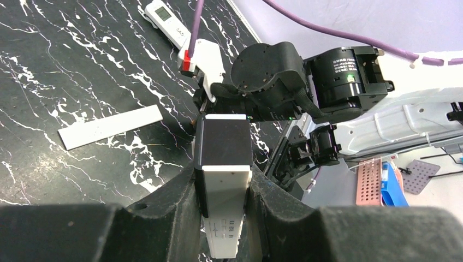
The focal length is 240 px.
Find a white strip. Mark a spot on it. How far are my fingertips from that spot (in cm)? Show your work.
Where the fingertips would meet: at (223, 161), depth ≈ 14.9 cm
White strip: at (79, 135), depth ≈ 31.7 cm
Forward = object depth - fingertip depth = 31.7 - 14.9 = 16.8 cm
Right of the fingertips ≈ -19.8 cm
Down from the fingertips ≈ -1.5 cm
Total distance = sqrt(forward^2 + right^2 + down^2) = sqrt(16.8^2 + (-19.8)^2 + (-1.5)^2) = 26.0 cm
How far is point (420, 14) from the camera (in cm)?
54.7
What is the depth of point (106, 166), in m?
0.329
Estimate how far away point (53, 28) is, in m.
0.338
